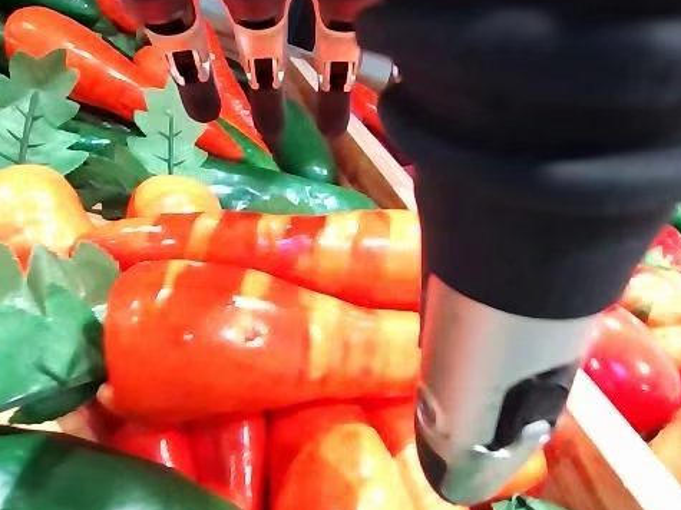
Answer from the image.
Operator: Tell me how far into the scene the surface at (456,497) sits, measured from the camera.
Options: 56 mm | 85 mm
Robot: 85 mm
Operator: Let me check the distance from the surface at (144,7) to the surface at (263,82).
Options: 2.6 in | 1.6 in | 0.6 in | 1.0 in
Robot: 2.6 in
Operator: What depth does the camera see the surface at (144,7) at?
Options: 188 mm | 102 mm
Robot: 102 mm
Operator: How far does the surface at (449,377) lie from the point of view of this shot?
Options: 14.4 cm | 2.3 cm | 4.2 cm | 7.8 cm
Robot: 7.8 cm
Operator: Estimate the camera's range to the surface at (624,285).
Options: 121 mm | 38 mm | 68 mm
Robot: 68 mm
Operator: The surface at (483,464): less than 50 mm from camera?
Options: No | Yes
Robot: No
